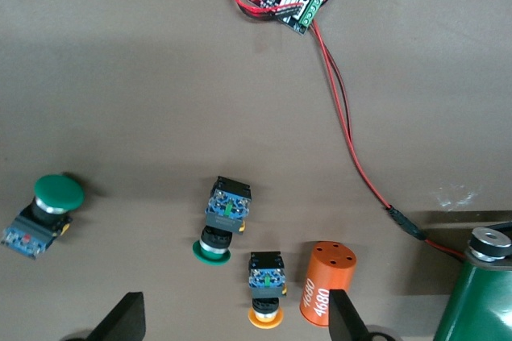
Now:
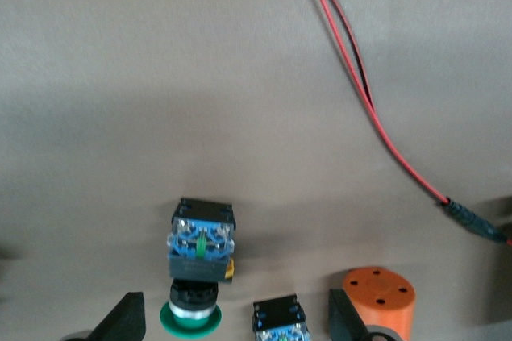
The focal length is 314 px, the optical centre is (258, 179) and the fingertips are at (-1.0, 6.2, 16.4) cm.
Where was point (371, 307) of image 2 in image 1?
[326, 264]
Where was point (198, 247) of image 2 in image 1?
[226, 209]
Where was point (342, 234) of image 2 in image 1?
[317, 217]
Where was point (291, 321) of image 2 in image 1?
[274, 266]
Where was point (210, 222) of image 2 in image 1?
[236, 195]
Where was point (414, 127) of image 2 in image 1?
[375, 157]
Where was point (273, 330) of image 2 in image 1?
[262, 270]
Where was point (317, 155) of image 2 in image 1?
[310, 164]
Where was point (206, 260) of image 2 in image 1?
[229, 218]
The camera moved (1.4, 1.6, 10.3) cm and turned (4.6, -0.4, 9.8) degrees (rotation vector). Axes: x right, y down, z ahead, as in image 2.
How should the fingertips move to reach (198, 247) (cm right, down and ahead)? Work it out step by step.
In image 1: (226, 209)
Lens distortion: small
Without the rotation = (226, 209) rotated by (-4.6, 0.4, -9.8) degrees = (236, 239)
Parallax in x = 236 - 198 = 38 px
Pixels from centre = 236 - 258 = -22 px
Depth = (focal length * move right - pixels from centre * move ahead) / parallax = (314 * 1.4 - (-22) * 10.3) / 38 = (439.6 - (-226.6)) / 38 = 666.2 / 38 = 17.5 cm
Right of the camera = (x - centre x) * depth / focal length = (198 - 258) * 17.5 / 314 = -3.3 cm
Down from the camera = (y - centre y) * depth / focal length = (247 - 179) * 17.5 / 314 = 3.8 cm
Offset = (right, down, depth) - fingertips = (-3.3, 3.8, 17.5) - (-1.0, 6.2, 16.4) = (-2.3, -2.4, 1.1) cm
Would the fingertips close on that exact spot? no
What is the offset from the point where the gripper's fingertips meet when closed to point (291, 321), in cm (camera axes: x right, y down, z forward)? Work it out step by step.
In image 1: (274, 266)
Lens distortion: small
Without the rotation = (274, 266) rotated by (-4.6, 0.4, -9.8) degrees = (294, 289)
Parallax in y = 289 - 321 = -32 px
Pixels from centre = 289 - 179 = 110 px
Depth = (focal length * move down - pixels from centre * move ahead) / parallax = (314 * 1.6 - 110 * 10.3) / (-32) = (502.4 - 1133) / (-32) = -630.6 / (-32) = 19.7 cm
Right of the camera = (x - centre x) * depth / focal length = (291 - 258) * 19.7 / 314 = 2.1 cm
Down from the camera = (y - centre y) * depth / focal length = (321 - 179) * 19.7 / 314 = 8.9 cm
Offset = (right, down, depth) - fingertips = (2.1, 8.9, 19.7) - (-1.0, 6.2, 16.4) = (3.1, 2.7, 3.3) cm
Would the fingertips close on that exact spot? no
